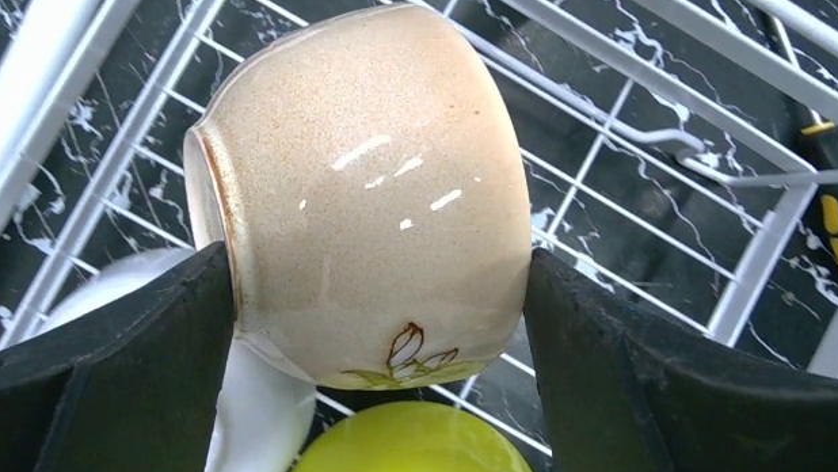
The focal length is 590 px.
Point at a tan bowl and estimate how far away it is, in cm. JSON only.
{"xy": [368, 195], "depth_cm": 12.3}
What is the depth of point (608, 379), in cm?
9.2
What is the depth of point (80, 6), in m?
0.257
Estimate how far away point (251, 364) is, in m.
0.201
